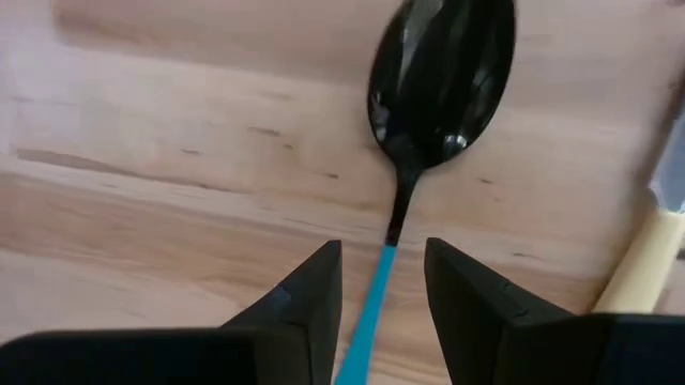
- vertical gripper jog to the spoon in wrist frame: 60 mm up
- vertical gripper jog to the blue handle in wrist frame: 59 mm down
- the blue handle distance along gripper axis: 24 mm
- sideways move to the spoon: 18 mm right
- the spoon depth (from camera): 103 mm
